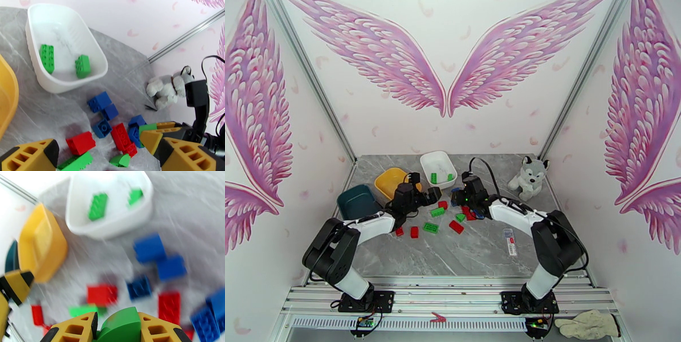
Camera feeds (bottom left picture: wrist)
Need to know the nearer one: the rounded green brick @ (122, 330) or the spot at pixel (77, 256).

Closer: the rounded green brick @ (122, 330)

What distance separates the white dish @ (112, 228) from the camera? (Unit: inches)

Estimated at 7.8 inches.

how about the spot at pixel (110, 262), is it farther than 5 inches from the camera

Yes

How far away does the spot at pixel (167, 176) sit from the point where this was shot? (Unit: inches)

Estimated at 8.5 inches.

